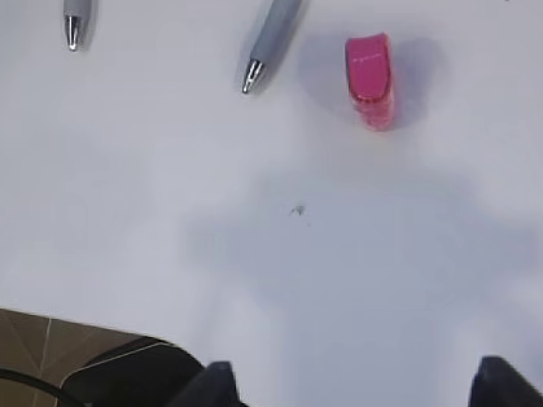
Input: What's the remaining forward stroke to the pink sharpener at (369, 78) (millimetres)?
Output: approx. 175 mm
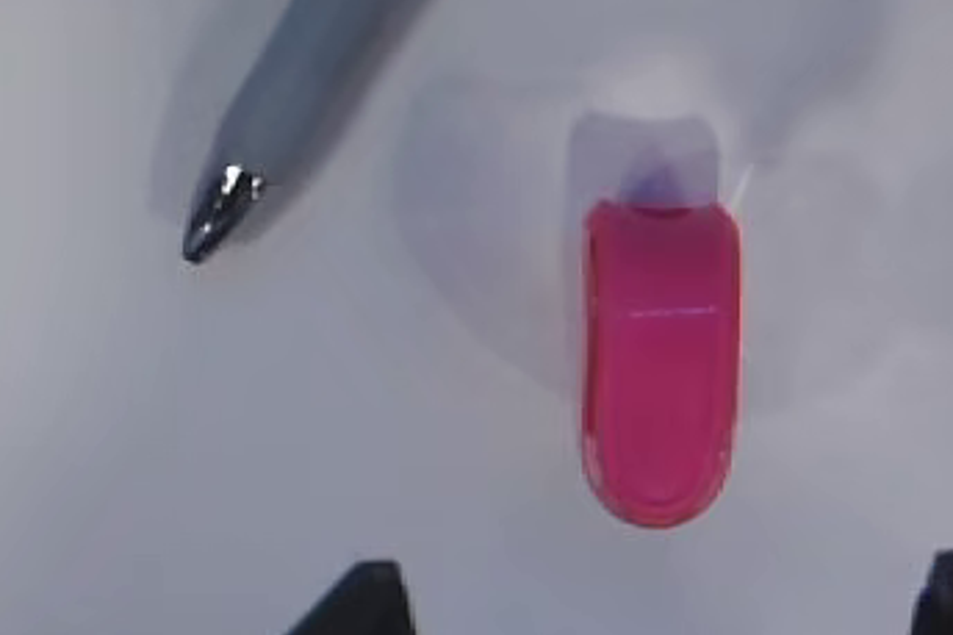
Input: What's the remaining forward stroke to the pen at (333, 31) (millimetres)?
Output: approx. 74 mm
